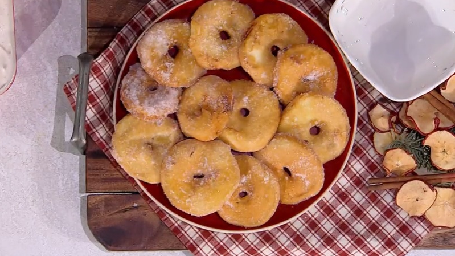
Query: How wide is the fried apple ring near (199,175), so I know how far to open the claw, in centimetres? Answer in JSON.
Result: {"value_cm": 8.5}
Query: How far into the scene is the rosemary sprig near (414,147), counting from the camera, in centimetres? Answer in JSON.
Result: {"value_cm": 95.8}
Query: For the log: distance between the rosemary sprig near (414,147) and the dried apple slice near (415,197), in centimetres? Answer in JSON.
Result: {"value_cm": 5.8}
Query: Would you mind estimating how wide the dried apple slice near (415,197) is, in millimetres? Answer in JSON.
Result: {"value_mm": 48}
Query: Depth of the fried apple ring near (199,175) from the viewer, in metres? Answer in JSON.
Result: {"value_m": 0.904}
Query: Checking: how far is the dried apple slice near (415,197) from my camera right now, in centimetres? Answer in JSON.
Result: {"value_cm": 94.4}
